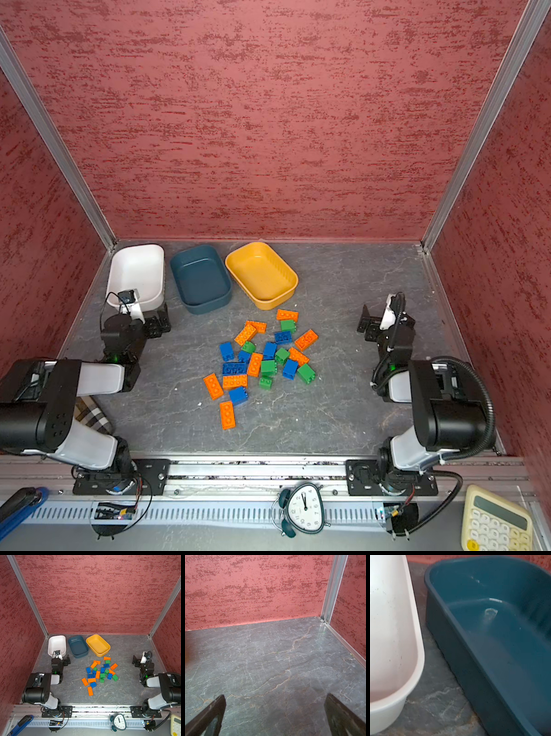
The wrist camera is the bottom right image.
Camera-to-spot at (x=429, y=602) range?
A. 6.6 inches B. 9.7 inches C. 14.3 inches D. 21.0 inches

B

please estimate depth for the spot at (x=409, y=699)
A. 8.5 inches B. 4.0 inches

A

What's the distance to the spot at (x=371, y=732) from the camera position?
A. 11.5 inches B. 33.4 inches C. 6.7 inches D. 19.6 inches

C

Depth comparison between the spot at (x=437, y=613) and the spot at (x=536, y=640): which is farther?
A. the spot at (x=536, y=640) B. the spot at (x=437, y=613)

A

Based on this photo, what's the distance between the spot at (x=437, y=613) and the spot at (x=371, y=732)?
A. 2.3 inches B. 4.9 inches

B

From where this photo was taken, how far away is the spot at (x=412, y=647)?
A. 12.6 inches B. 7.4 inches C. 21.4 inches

B

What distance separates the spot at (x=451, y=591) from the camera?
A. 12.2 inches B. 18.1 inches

A

